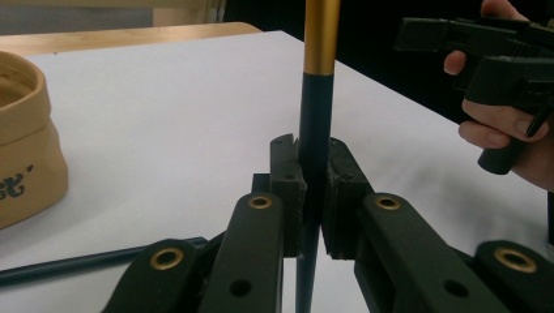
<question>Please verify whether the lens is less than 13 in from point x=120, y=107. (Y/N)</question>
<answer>Y</answer>
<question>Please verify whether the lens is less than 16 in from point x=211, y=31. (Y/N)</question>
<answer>N</answer>
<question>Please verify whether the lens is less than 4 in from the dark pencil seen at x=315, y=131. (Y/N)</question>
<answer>Y</answer>
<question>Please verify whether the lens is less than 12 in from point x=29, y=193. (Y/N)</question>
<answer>Y</answer>
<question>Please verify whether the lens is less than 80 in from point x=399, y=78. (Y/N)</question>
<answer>Y</answer>
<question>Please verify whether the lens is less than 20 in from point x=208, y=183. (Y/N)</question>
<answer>Y</answer>
